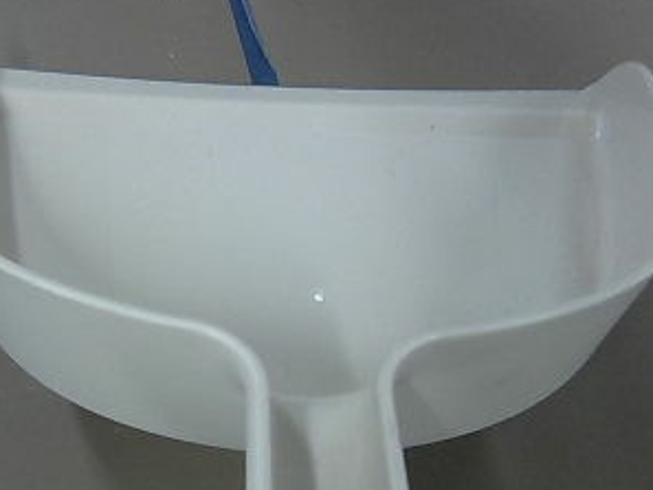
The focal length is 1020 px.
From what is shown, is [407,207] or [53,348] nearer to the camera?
[53,348]

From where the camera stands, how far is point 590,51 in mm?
416

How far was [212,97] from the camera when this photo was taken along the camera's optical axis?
31.2 centimetres

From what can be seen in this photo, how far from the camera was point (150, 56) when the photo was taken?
39.6 centimetres

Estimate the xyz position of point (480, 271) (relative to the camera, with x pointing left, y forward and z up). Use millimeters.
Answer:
(-44, 295, -8)

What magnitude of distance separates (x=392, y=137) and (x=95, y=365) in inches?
5.23

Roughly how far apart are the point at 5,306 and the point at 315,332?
9.7 centimetres

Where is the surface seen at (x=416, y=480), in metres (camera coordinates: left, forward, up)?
(-0.030, 0.332, -0.077)

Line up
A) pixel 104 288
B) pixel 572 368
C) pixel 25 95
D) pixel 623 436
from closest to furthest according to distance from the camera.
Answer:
1. pixel 572 368
2. pixel 104 288
3. pixel 25 95
4. pixel 623 436

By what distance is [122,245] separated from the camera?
28.5 cm

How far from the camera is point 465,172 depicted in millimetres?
310

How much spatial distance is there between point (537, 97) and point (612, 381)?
0.335 feet

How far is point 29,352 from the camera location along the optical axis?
0.226 metres

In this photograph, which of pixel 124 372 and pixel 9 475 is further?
pixel 9 475

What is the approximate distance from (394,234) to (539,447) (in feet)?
0.315

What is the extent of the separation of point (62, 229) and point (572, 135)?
15.2cm

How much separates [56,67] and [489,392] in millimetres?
239

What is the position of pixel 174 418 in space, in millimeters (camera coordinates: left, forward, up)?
(33, 217, -38)

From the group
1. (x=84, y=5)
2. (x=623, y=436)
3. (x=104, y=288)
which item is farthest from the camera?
(x=84, y=5)

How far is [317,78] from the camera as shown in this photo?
0.399m

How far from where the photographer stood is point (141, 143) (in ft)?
0.985

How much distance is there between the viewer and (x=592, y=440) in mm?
344

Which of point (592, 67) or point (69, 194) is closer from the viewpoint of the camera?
point (69, 194)
